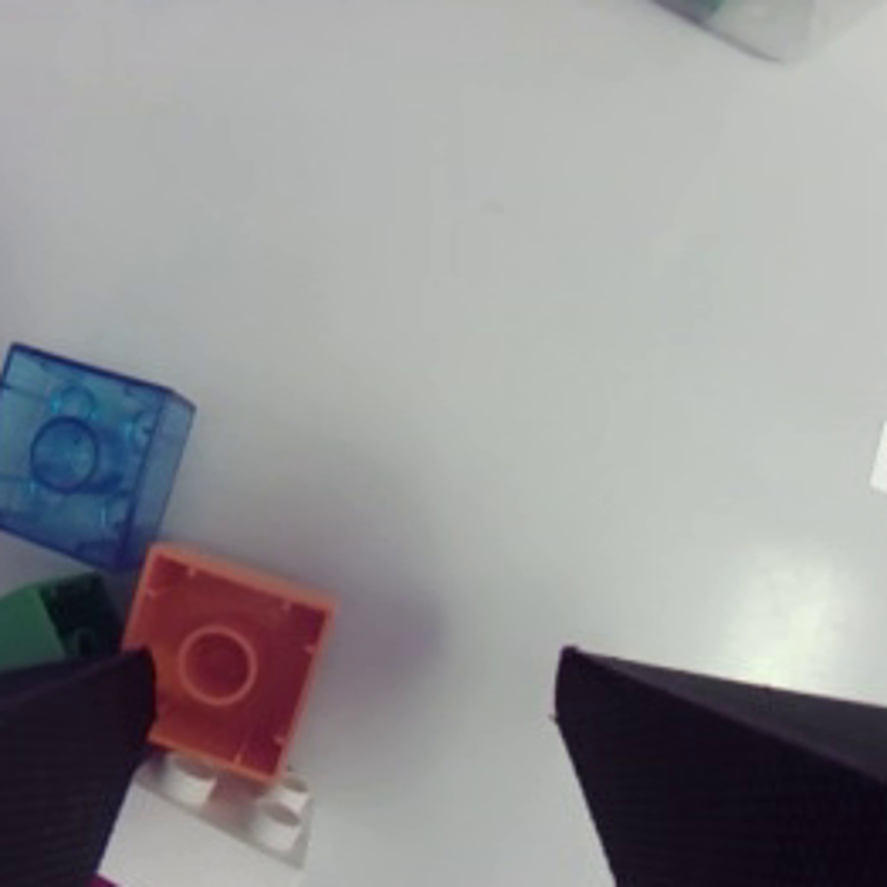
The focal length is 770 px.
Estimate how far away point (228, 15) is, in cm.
14.8
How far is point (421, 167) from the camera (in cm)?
14.6
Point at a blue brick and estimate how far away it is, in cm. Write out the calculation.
Pixel: (82, 435)
Opposite edges: (50, 548), (104, 373)
Span in pixels = √((104 - 50)² + (548 - 373)²) = 183 px
True span ≈ 3.1 cm
Depth = focal length × true span / span in pixels = 770 × 3.1 / 183 = 13.0 cm
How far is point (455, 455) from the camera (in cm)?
14.2
